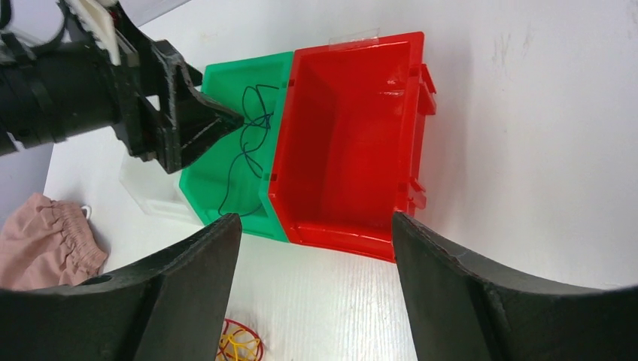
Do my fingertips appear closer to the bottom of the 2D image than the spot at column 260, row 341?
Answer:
No.
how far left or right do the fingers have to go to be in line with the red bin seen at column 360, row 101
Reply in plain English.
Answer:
Probably 4.7 centimetres to the right.
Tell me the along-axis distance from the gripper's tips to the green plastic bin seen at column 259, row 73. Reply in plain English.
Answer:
Still 22.5 centimetres.
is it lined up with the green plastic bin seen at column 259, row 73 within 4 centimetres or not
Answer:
No
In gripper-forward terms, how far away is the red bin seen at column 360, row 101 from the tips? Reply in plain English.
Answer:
20.5 centimetres along the approach axis.
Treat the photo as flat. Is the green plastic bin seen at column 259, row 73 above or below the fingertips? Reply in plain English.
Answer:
The green plastic bin seen at column 259, row 73 appears above the fingertips in the photo.
